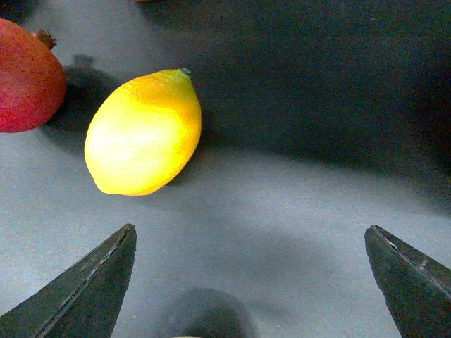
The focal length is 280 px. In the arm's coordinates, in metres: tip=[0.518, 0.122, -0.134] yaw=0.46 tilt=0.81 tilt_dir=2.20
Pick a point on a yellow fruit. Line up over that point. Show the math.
Yellow fruit: at (143, 136)
Spot straight below the gripper: (260, 242)
Gap right in the picture ≈ -0.058 m
Gap up in the picture ≈ 0.052 m
Picture right, in the arm's axes = (cos(yaw), sin(yaw)) = (cos(0.46), sin(0.46)) = (0.896, 0.444)
Picture up, in the arm's axes = (-sin(yaw), cos(yaw)) = (-0.444, 0.896)
Move = gap right * picture right + gap up * picture up = -0.058 * (0.896, 0.444) + 0.052 * (-0.444, 0.896) = (-0.075, 0.021) m
Goal = tip + move = (0.518, 0.122) + (-0.075, 0.021) = (0.443, 0.143) m
Distance to move = sqrt((-0.075)^2 + 0.021^2) = 0.078 m
Lined up to begin with (within 0.02 m)? 0.078 >= 0.02, so no
